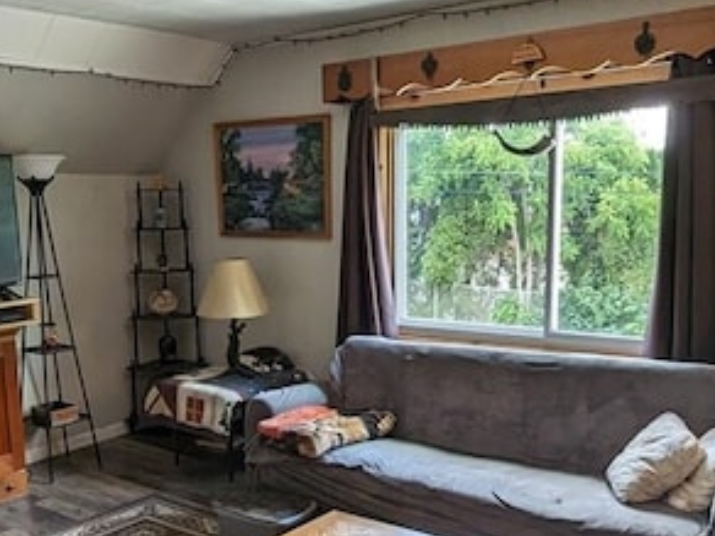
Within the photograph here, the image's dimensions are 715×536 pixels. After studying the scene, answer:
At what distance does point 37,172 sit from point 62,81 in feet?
1.61

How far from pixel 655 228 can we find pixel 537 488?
1.27m

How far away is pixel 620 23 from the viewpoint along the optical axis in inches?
144

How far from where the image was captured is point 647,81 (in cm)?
360

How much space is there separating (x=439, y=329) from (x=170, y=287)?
1.99m

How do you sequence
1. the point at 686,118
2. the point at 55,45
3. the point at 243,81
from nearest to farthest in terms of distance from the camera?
the point at 686,118, the point at 55,45, the point at 243,81

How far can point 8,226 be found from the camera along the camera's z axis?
4290 millimetres

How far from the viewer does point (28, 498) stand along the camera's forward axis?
165 inches

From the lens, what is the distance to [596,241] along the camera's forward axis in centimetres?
390

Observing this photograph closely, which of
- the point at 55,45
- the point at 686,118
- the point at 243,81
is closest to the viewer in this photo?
the point at 686,118

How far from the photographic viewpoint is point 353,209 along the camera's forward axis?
14.6 feet

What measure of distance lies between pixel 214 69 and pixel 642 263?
8.73ft

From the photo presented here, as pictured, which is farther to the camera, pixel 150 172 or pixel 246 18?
pixel 150 172

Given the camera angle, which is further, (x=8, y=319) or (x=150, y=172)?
(x=150, y=172)

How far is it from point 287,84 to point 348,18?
62cm

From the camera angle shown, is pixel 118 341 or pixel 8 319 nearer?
pixel 8 319

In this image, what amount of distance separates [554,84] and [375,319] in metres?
1.43

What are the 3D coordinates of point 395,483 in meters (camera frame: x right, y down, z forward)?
(0.15, 0.88, 3.39)

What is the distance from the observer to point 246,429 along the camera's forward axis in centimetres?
387

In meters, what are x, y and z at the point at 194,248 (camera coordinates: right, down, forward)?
(-1.05, -0.12, 5.43)

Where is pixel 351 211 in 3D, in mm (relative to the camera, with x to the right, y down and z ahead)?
(-39, -282, 4473)

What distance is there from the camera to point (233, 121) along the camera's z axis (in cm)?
504

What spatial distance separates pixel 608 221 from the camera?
3.86 m
